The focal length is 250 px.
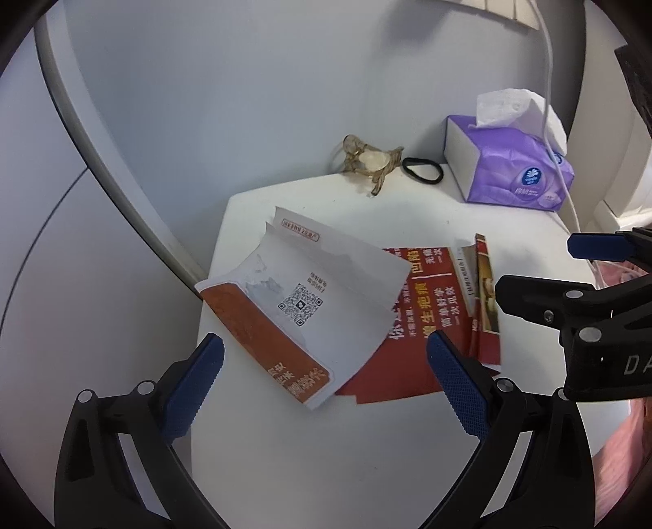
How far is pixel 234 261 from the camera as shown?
230 millimetres

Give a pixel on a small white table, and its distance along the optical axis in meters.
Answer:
(326, 447), 0.130 meters

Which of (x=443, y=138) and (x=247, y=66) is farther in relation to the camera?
(x=443, y=138)

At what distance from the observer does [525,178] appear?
0.587 ft

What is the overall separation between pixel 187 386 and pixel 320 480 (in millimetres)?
113

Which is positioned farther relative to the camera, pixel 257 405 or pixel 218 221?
pixel 218 221

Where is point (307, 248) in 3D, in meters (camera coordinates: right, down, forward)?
(-0.013, -0.018, 0.216)

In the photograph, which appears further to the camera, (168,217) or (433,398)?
(168,217)

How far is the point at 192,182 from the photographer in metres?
0.285

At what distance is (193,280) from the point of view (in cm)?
33.7

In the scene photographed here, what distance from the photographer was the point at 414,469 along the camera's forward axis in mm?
111

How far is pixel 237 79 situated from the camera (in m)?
0.188

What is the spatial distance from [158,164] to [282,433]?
1.032 ft

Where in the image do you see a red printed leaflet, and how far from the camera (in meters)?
[431, 301], 0.173 meters

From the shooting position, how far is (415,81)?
0.640 feet

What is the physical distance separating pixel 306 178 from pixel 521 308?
277 millimetres

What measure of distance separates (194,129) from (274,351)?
0.252 meters

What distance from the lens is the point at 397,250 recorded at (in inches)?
8.09

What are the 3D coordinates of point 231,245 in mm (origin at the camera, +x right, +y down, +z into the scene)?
(-92, -25, 243)
